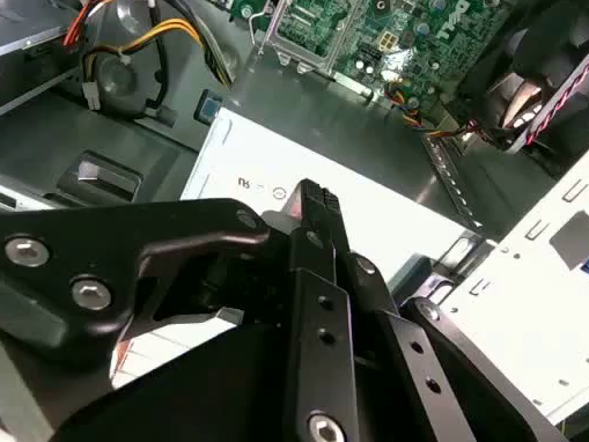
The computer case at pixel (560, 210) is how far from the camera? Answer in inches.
Approx. 7.7 in.

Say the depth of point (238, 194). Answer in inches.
Approx. 8.5 in.

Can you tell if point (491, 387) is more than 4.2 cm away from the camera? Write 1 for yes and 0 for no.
1

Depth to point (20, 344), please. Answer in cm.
Approx. 6.7 cm.

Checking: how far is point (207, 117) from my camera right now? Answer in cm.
Approx. 35.0 cm.

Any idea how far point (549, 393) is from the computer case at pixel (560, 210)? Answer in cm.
Approx. 41.3 cm.

